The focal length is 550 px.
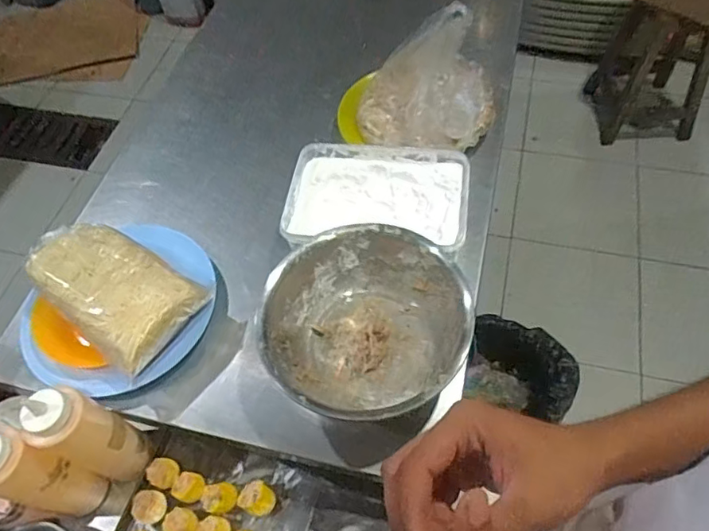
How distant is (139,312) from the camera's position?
2.056 ft

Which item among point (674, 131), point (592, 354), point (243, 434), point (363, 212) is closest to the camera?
point (243, 434)

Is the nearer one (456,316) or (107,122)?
(456,316)

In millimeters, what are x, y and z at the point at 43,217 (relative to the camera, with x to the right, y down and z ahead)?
(-1200, -186, 2137)

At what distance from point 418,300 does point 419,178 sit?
179 millimetres

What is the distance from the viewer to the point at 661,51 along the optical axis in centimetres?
213.9

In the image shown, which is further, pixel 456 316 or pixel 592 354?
pixel 592 354

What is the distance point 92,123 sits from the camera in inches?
83.70

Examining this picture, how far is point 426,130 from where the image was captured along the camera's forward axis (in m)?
0.765

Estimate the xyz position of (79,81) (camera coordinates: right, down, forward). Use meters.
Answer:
(-1.068, -0.715, 2.145)

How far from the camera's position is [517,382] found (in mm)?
1288

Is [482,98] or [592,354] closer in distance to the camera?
[482,98]

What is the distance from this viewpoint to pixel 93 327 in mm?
628

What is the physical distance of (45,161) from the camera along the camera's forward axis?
2081mm

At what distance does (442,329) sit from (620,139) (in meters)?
1.758

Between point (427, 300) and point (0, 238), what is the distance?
2019mm

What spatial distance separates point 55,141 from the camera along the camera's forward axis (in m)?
2.090

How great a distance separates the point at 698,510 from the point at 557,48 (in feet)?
7.772

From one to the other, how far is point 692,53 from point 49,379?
251.2 centimetres

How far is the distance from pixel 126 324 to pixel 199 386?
11.5 cm

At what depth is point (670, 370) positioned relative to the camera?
174.2 centimetres

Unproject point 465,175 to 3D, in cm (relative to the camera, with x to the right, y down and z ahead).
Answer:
(15.0, -12.2, 73.2)

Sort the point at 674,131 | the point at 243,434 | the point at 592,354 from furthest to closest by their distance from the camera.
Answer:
the point at 674,131 > the point at 592,354 > the point at 243,434
